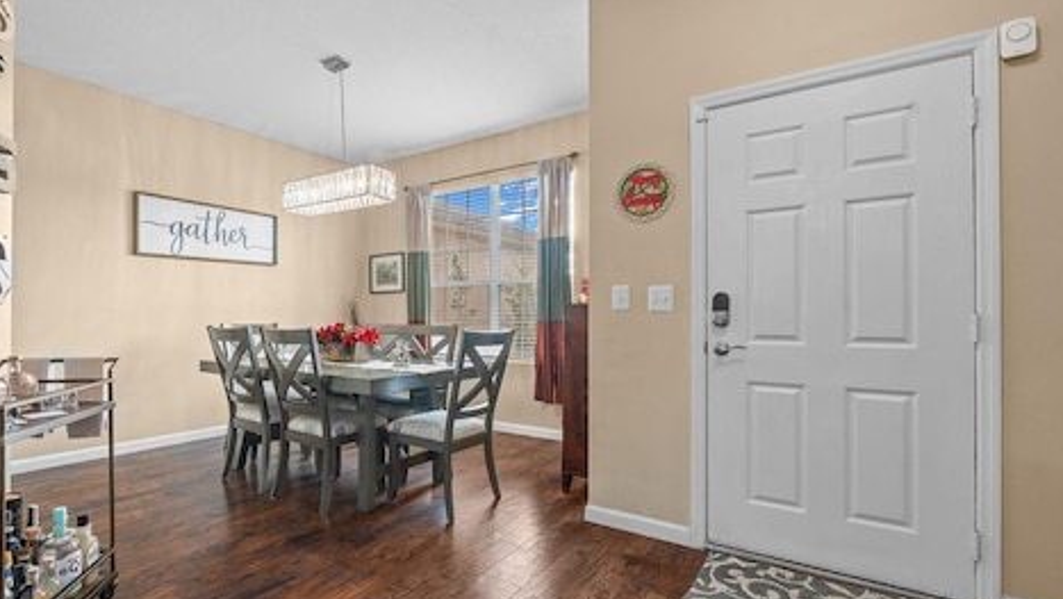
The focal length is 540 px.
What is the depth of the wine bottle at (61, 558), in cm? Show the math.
Opposite edges: (57, 506), (56, 596)
True size ≈ 30.2 cm
Size in the image = √((57 - 56)² + (596 - 506)²) = 90 px
Distance = focal length × true size / size in the image = 540 × 30.2 / 90 = 181.2 cm
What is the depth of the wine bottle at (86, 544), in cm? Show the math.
Opposite edges: (83, 513), (95, 580)
True size ≈ 24.2 cm
Size in the image = √((95 - 83)² + (580 - 513)²) = 68 px
Distance = focal length × true size / size in the image = 540 × 24.2 / 68 = 192.2 cm
